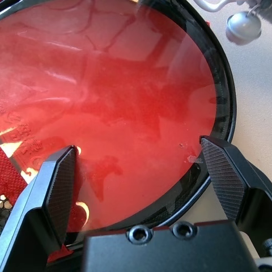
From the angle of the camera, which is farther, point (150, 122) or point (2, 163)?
point (150, 122)

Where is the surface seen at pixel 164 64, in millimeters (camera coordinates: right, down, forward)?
(21, -52, 162)

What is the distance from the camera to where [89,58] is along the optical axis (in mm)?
154

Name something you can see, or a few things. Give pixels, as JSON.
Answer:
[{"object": "black zip edging", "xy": [228, 96]}, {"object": "small silver ball", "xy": [239, 27]}]

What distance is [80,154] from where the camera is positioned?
13.4 centimetres

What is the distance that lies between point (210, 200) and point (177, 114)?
60 mm

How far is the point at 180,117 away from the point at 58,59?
0.303 feet

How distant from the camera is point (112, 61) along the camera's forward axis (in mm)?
156

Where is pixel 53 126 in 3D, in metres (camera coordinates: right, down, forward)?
(-0.050, -0.006, 0.134)

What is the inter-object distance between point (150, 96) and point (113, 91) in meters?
0.025

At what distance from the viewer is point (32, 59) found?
0.148 metres

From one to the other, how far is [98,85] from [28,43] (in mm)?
56

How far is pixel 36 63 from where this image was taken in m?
0.148

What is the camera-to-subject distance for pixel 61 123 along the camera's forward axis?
13.6 centimetres

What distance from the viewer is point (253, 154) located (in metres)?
0.157

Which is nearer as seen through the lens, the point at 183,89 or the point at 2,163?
the point at 2,163

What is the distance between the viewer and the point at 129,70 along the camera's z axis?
0.515 ft
